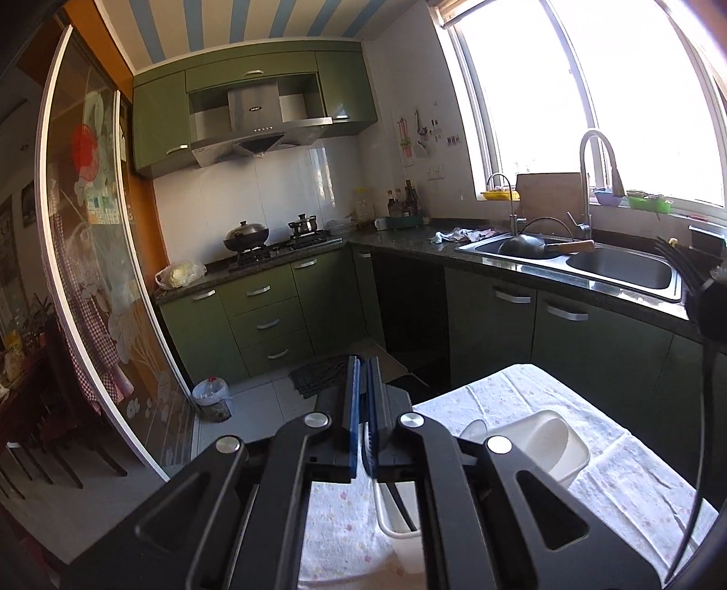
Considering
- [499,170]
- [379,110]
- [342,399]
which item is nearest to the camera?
[342,399]

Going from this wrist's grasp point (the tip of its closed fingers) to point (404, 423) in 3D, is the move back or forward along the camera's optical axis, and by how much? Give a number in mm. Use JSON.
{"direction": "back", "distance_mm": 54}

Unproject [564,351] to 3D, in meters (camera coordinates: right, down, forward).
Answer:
(0.534, 0.143, 0.583)

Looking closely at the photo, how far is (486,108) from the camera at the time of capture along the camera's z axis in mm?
1173

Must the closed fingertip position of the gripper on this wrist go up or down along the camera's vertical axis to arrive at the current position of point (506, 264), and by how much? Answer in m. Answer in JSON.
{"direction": "up", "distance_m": 0.131}

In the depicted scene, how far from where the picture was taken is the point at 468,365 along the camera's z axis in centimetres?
101.8

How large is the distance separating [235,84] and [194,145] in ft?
1.817

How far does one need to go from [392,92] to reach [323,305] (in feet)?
5.260

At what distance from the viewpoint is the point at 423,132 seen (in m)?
1.543

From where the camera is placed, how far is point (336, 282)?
1797mm

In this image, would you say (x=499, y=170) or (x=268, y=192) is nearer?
(x=499, y=170)

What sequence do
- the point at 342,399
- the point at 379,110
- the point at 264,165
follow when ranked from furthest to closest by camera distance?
1. the point at 264,165
2. the point at 379,110
3. the point at 342,399

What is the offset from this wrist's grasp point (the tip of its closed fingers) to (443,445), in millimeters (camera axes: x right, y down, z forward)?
(23, 6, -64)

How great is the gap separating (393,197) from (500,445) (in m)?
2.000

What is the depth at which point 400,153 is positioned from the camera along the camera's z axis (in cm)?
180.2

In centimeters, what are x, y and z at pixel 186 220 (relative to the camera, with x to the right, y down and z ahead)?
(-130.9, -58.2, 175.4)

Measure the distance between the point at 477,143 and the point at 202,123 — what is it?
6.429ft

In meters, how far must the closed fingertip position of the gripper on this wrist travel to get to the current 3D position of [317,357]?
1.877

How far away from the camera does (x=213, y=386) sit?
1503 mm

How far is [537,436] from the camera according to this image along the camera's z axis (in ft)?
0.527

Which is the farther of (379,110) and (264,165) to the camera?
(264,165)

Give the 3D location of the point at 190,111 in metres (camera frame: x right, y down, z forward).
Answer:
(-1.141, -1.244, 1.293)

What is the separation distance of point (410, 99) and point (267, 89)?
3.261 feet

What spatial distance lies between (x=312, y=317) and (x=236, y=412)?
0.797 meters

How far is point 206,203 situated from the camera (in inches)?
70.43

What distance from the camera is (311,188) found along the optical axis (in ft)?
6.955

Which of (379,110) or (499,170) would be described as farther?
(379,110)
